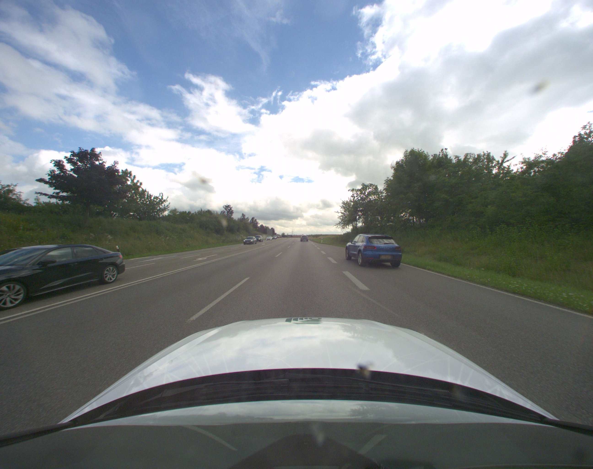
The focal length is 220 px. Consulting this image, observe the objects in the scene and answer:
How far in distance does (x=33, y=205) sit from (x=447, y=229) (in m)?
41.6

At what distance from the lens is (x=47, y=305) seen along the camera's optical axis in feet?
17.0

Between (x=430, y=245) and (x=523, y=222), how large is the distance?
5.40m

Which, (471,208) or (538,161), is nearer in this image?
(538,161)

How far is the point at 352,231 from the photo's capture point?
130ft

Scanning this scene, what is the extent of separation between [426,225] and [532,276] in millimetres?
14958

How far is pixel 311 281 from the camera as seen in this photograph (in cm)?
721

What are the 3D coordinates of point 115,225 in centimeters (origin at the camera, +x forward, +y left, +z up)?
(2534, 2110, 81)

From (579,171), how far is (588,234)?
3445 mm

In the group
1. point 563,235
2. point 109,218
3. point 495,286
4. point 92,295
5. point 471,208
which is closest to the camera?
point 92,295

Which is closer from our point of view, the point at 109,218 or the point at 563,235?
the point at 563,235

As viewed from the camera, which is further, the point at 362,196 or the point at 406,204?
the point at 362,196

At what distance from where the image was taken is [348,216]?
41988mm

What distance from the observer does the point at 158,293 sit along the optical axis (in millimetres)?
6165

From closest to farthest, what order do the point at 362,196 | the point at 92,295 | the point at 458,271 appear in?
the point at 92,295, the point at 458,271, the point at 362,196

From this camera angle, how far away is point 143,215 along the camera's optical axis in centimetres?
3548

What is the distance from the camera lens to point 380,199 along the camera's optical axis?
33.2 m

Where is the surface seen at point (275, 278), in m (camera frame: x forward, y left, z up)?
(7.82, 0.89, -1.57)

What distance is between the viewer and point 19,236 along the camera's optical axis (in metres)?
15.8

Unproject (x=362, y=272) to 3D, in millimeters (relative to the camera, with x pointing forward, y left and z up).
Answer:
(8834, -2453, -1550)

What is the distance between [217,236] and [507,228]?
44.6m

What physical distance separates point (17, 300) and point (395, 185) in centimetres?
2537

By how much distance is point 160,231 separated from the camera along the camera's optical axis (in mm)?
30184
